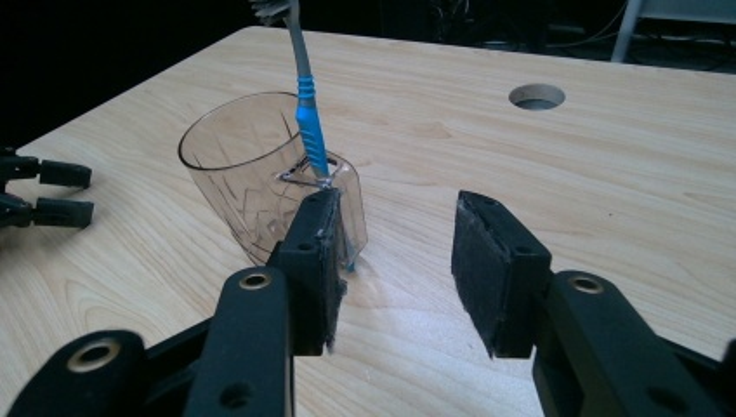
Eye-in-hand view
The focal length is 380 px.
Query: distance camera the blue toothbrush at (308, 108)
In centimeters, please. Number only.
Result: 17.9
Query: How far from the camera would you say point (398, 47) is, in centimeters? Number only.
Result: 49.6
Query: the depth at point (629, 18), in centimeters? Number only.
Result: 137.2
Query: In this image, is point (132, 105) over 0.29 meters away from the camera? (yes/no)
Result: Yes.
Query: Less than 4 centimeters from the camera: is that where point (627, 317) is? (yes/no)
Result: No.
